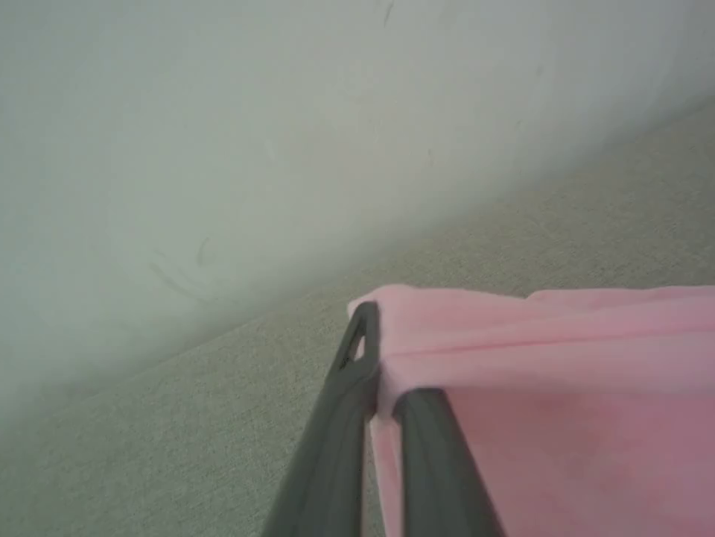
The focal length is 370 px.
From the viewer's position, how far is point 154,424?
0.714 ft

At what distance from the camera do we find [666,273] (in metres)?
0.20

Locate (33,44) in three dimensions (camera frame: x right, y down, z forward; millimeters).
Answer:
(-178, -123, 205)

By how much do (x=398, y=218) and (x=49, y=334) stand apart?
13.35 inches

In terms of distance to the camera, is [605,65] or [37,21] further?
[605,65]

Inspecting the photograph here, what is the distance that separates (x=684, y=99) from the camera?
392 mm

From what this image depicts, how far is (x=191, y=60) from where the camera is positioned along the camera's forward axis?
23.4 centimetres

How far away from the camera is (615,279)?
0.21 m

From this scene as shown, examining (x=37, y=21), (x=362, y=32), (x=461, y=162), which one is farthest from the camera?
(x=461, y=162)

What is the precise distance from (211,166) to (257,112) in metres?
0.06

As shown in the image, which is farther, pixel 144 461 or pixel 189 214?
pixel 189 214

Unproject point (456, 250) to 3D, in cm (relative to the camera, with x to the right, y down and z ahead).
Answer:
(7.3, -1.3, 26.6)

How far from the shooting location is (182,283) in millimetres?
356

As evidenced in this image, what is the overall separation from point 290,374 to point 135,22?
221 mm

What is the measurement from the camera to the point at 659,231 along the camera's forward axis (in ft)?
0.75

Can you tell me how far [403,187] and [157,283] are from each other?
24.3 centimetres

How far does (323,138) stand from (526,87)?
19.5cm

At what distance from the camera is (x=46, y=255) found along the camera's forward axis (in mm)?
296

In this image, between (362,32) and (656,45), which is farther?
(656,45)

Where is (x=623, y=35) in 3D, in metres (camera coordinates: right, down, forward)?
(0.250, -0.221, 0.308)

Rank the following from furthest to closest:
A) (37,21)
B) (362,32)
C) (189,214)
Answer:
(189,214), (362,32), (37,21)

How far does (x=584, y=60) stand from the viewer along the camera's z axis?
0.32 meters

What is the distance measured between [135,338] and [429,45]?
1.247 feet
